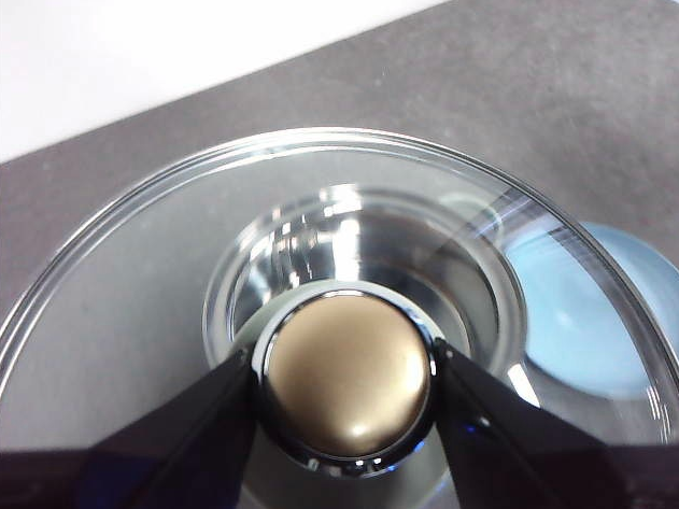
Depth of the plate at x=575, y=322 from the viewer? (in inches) About 19.5 inches from the camera.
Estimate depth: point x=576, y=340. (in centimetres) Depth: 48.3 centimetres.
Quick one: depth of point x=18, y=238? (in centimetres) About 59.8 centimetres from the camera.
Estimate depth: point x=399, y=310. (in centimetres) Roughly 11.4 centimetres from the viewpoint.
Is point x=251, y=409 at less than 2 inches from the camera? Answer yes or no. No.
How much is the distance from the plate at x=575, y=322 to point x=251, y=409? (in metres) 0.462 metres
